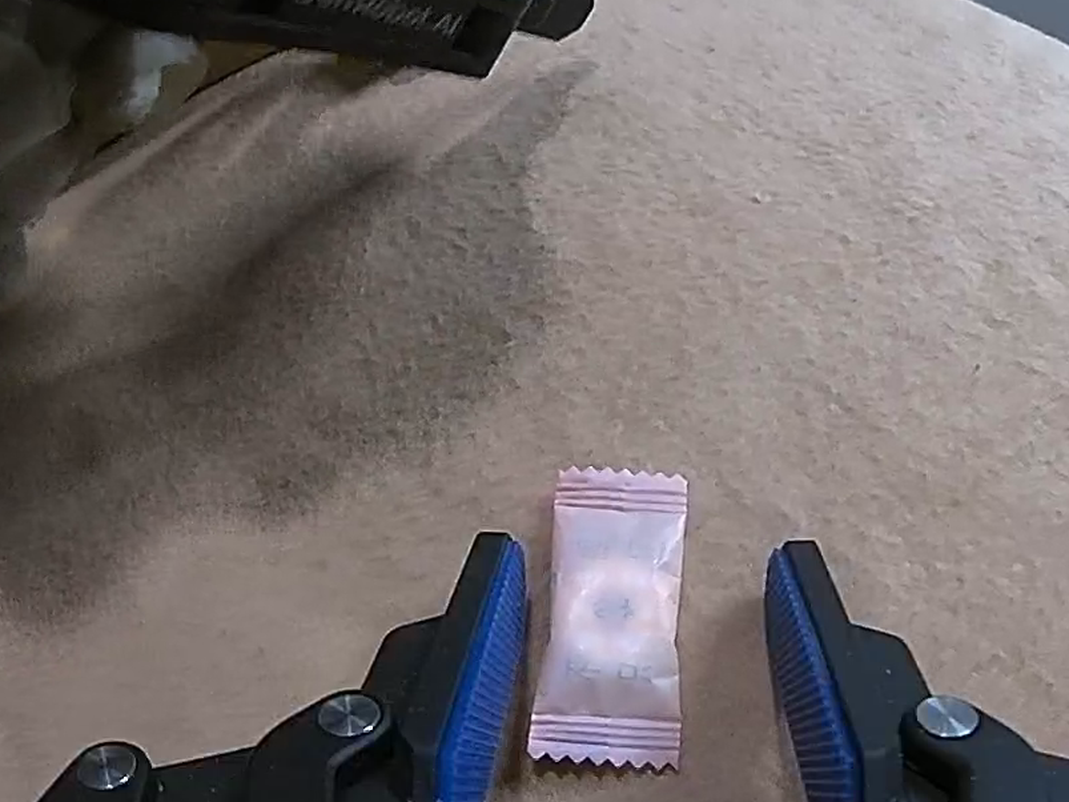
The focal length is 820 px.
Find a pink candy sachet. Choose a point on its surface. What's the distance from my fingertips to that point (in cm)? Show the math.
Where the fingertips would meet: at (641, 581), depth ≈ 12.9 cm
Pink candy sachet: at (614, 618), depth ≈ 12.0 cm
Forward = object depth − fingertip depth = 12.0 − 12.9 = -0.9 cm
Right of the fingertips ≈ -0.4 cm
Down from the fingertips ≈ 0.3 cm
Total distance = √(forward² + right² + down²) = √((-0.9)² + (-0.4)² + 0.3²) = 1.0 cm
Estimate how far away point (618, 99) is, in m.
0.203
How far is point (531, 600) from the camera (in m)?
0.128
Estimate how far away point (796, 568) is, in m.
0.110
